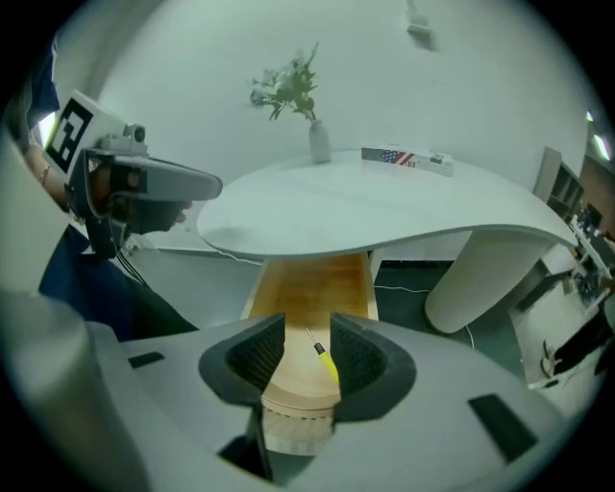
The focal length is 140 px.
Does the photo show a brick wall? No
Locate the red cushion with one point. No red cushion in this image
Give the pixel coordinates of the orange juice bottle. Not in this picture
